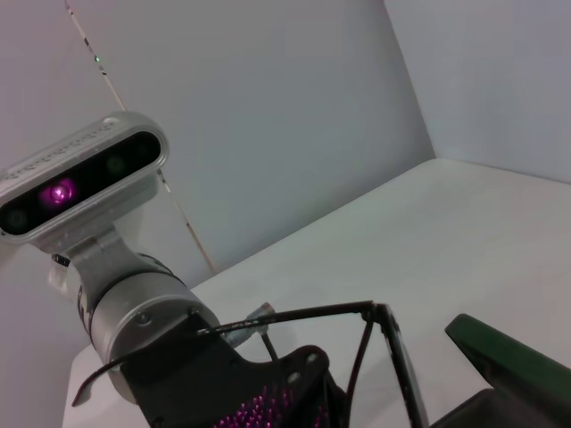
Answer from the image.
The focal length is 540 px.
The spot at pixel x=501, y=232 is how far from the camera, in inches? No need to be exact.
23 inches.

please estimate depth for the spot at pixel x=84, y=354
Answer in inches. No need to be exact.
30 inches.

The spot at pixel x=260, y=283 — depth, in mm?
714 millimeters.

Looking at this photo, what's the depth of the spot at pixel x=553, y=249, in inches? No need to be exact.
20 inches.

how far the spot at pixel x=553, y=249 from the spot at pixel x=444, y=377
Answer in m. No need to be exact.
0.18 meters.

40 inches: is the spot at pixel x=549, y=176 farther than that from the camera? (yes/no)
No.

